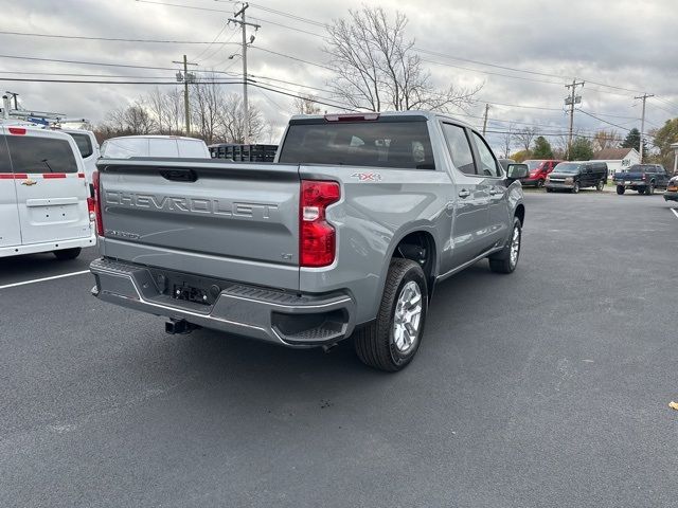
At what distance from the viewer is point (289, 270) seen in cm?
291

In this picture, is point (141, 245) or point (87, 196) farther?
point (87, 196)

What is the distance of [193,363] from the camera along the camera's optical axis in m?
4.07

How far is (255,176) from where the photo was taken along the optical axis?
2.92 meters

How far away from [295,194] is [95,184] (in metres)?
1.89

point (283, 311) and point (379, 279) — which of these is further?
point (379, 279)

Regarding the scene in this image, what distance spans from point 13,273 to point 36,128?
79.7 inches

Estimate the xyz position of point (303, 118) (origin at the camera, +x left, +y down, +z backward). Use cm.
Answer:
(36, -138, -515)

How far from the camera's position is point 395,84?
27.5 m

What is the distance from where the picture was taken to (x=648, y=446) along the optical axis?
297 centimetres

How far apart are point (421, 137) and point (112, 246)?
2760 mm

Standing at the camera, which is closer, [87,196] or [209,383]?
[209,383]

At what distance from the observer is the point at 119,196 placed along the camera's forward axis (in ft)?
11.9

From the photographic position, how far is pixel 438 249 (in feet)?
14.2

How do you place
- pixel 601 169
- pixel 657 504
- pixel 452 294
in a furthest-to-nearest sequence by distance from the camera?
pixel 601 169, pixel 452 294, pixel 657 504

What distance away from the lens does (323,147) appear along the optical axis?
16.2 ft

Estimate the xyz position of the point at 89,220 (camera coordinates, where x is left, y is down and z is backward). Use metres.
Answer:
(3.56, -0.48, -7.25)

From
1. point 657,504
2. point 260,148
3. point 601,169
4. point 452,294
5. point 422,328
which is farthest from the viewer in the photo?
point 601,169

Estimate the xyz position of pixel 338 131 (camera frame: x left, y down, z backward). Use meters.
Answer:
(0.01, -1.18, -4.88)

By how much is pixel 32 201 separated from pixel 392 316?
17.7 feet

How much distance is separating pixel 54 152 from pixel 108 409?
16.2ft

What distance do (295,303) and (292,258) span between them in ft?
0.83

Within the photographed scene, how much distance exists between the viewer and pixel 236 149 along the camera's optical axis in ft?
39.4
